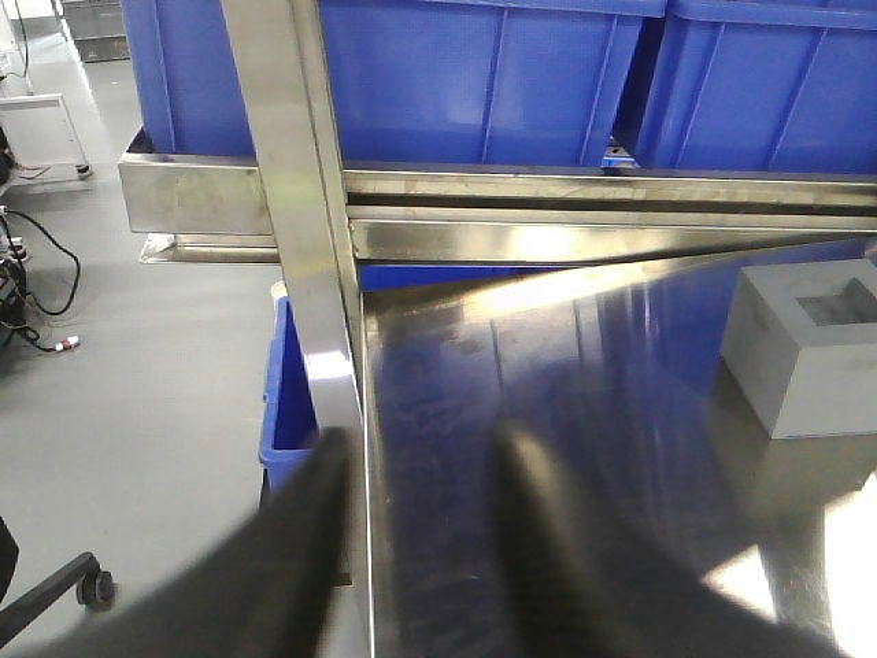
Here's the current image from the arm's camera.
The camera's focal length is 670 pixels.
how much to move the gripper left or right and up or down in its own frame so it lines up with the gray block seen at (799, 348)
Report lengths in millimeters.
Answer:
230 millimeters right, then 105 millimeters down
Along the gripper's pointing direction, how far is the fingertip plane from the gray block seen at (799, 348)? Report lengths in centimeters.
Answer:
about 26.4 centimeters
